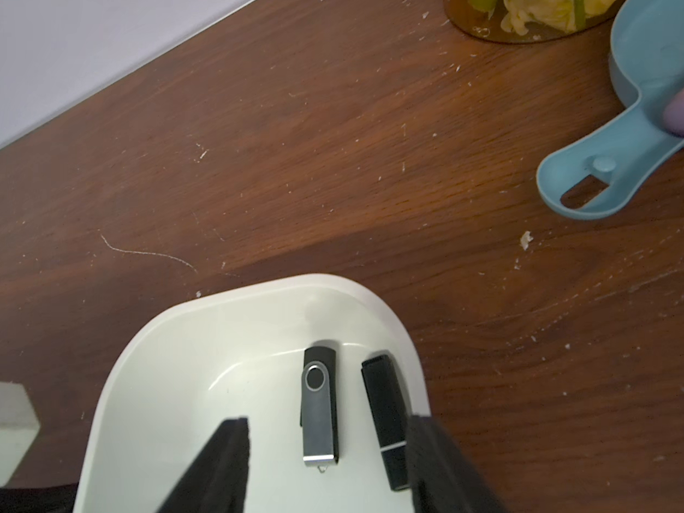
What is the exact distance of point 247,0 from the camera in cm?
42.3

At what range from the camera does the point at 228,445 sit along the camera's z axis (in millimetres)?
83

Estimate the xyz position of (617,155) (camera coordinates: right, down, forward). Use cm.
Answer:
(13.4, -4.7, 18.9)

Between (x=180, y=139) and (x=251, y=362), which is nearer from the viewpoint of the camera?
(x=251, y=362)

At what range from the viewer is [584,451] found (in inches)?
6.82

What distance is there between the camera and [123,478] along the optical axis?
193 millimetres

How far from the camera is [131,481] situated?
19.7 centimetres

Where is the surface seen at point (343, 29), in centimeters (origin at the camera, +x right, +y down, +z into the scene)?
(0.1, -20.3, 34.1)

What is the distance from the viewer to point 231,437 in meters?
0.09

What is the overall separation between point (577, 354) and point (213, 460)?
0.18m

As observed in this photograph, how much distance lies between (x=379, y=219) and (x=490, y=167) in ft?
0.25

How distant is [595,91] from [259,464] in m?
0.29

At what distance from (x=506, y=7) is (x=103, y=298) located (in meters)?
0.38

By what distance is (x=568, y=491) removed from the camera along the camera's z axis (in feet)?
0.56

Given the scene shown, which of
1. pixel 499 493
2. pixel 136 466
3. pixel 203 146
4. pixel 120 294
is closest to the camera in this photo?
pixel 499 493

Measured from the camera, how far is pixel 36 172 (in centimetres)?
45.2

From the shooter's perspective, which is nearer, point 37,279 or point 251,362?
point 251,362

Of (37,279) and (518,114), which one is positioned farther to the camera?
(37,279)

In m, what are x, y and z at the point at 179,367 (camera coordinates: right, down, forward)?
(-0.100, 0.063, 0.222)

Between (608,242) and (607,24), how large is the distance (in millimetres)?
151

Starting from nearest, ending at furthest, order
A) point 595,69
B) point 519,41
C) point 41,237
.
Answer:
1. point 595,69
2. point 519,41
3. point 41,237

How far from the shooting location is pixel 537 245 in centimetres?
21.1

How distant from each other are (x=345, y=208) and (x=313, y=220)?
0.084ft
